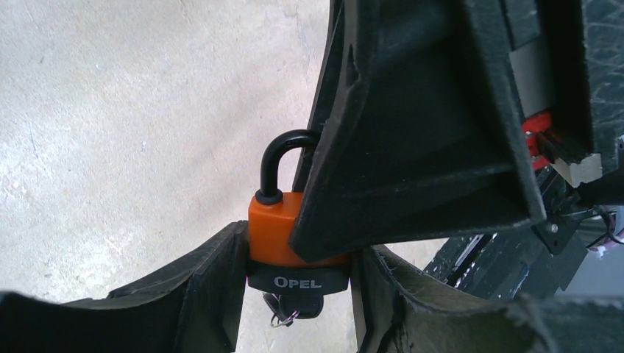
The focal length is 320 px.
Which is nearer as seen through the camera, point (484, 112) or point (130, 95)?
point (484, 112)

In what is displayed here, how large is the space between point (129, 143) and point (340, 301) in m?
0.204

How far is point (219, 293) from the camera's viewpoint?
0.306ft

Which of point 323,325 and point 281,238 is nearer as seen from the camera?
point 281,238

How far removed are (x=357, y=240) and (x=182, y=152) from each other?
0.165 m

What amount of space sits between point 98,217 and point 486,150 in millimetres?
228

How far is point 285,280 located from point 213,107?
15.4 cm

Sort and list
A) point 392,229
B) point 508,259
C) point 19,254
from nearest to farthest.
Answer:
point 392,229 → point 19,254 → point 508,259

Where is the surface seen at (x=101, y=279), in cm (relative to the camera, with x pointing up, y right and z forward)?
(-6.6, -14.1, 20.6)

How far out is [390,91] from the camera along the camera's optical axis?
7.5 centimetres

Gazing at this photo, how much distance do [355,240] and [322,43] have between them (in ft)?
0.692

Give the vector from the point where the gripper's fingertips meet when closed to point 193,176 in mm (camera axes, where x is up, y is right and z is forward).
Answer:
(26, -82, 80)

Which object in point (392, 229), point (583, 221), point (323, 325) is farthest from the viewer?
point (583, 221)

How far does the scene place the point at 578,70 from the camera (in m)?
0.062

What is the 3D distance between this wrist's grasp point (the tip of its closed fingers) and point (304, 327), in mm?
146

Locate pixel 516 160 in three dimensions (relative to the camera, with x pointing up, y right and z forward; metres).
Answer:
(0.004, 0.047, 0.075)

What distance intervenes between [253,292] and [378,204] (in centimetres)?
17.7

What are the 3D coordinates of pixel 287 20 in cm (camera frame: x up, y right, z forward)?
(13.1, -2.4, 25.9)

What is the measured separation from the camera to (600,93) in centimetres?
6.3

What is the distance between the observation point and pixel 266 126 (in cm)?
25.0

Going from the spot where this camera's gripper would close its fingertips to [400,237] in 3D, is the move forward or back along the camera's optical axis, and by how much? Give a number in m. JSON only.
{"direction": "back", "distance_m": 0.048}

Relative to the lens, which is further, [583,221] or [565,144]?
[583,221]

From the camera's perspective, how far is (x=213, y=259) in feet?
0.312

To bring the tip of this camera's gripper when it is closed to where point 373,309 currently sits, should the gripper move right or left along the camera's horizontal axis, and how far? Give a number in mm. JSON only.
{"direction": "right", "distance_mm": 23}

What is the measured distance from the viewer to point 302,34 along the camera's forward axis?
0.263 metres

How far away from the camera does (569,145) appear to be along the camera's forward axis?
0.076 m

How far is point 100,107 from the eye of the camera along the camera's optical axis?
0.682ft
